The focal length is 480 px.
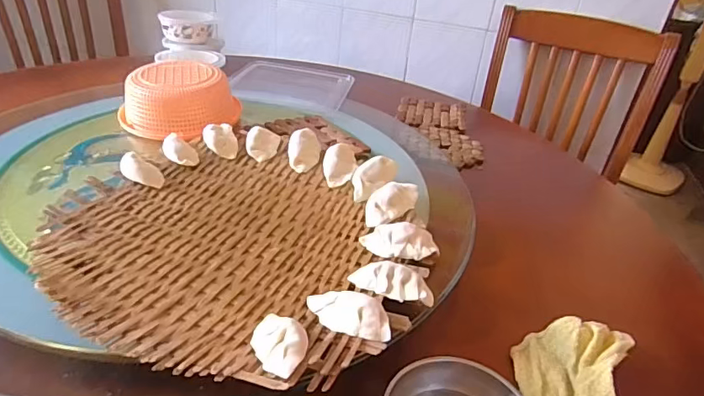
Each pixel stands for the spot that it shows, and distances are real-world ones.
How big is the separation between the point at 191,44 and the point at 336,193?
64.1 cm

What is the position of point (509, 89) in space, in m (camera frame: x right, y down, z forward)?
(0.424, -0.293, 1.296)

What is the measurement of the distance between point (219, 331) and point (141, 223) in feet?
0.602

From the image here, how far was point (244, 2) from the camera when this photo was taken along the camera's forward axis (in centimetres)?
145.9

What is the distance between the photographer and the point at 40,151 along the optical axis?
0.609m

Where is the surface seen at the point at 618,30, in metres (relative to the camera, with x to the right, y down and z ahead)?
(0.642, -0.403, 1.158)

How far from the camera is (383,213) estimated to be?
526 mm

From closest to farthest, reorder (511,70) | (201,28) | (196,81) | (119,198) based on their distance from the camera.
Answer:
(119,198) < (196,81) < (201,28) < (511,70)

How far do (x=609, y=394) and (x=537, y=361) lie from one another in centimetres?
6.2

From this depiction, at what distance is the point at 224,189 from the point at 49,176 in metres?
0.210

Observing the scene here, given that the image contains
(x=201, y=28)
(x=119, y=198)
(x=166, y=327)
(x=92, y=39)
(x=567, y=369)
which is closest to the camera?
(x=166, y=327)

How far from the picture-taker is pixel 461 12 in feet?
4.263

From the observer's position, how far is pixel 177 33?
98.6 centimetres

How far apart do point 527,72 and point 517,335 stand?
958 mm

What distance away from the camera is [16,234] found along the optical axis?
47.5 cm

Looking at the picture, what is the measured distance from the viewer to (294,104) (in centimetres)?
81.9

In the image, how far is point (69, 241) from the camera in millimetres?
437

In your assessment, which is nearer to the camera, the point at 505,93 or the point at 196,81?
the point at 196,81

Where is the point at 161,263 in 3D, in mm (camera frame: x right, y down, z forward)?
(-172, 59, 435)

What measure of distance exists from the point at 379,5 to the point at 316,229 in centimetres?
102.1

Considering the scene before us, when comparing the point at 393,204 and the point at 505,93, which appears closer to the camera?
the point at 393,204

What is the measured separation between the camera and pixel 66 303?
362 millimetres

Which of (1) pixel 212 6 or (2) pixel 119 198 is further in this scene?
(1) pixel 212 6
